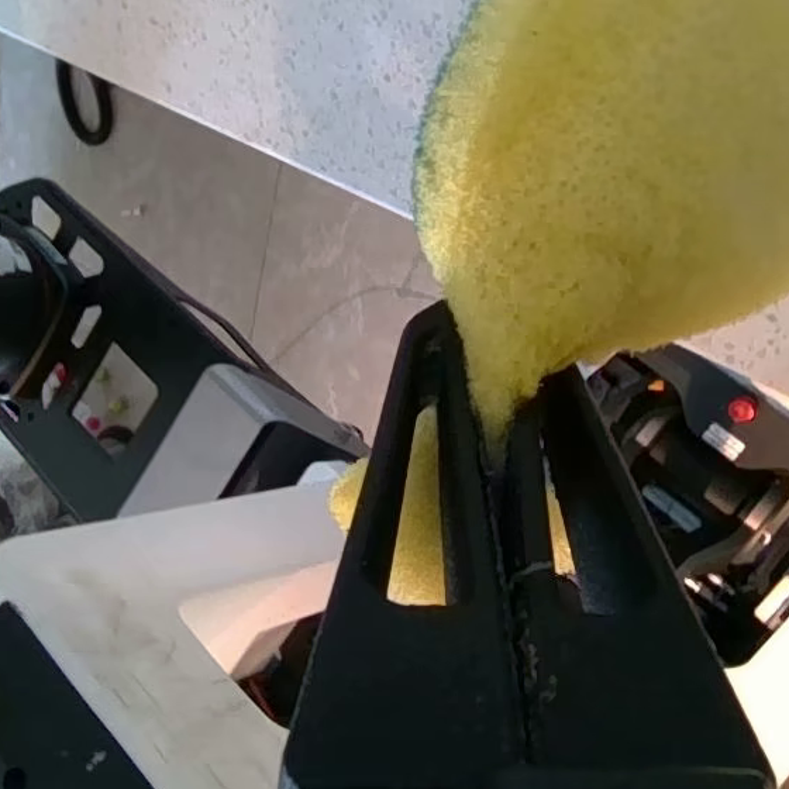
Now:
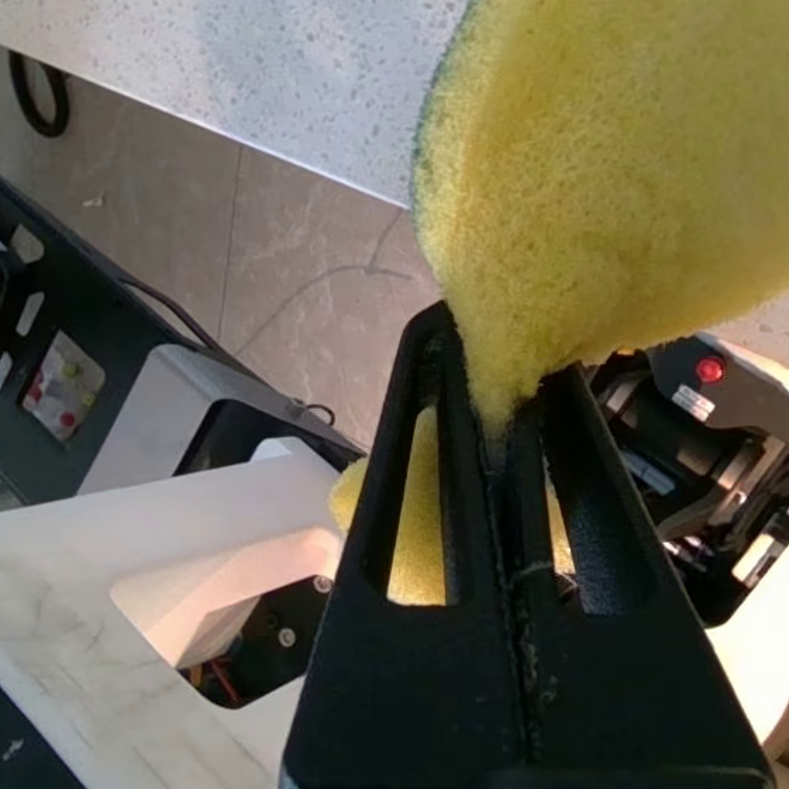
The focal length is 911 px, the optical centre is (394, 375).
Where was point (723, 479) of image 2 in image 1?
[749, 520]
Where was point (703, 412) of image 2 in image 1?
[733, 451]
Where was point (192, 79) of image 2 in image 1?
[265, 110]
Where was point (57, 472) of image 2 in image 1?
[104, 483]
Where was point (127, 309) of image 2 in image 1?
[183, 327]
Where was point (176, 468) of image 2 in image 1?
[226, 486]
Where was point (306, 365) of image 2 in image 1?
[333, 383]
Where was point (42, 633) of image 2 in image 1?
[119, 647]
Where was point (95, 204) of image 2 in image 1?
[132, 214]
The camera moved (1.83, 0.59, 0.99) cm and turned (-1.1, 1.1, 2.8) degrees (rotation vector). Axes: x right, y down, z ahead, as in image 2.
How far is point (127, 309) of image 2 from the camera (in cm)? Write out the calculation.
Match in image 1: (183, 327)
Lens distortion: small
With the camera's turn undone = (183, 327) rotated by (1.1, -1.1, -2.8) degrees = (162, 320)
Parallax in x = 162 − 127 = 35 px
Pixels from centre = 162 − 394 = -232 px
Depth = (focal length × move right − pixels from centre × move ahead) ÷ parallax = (911 × 1.83 − (-232) × 0.99) ÷ 35 = (1667.13 − (-229.68)) ÷ 35 = 1896.81 ÷ 35 = 54.2 cm
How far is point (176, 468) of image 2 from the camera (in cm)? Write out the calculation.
Match in image 1: (226, 486)
Lens distortion: small
With the camera's turn undone = (226, 486) rotated by (1.1, -1.1, -2.8) degrees = (213, 477)
Parallax in x = 213 − 176 = 37 px
Pixels from centre = 213 − 394 = -181 px
Depth = (focal length × move right − pixels from centre × move ahead) ÷ parallax = (911 × 1.83 − (-181) × 0.99) ÷ 37 = (1667.13 − (-179.19)) ÷ 37 = 1846.32 ÷ 37 = 49.9 cm
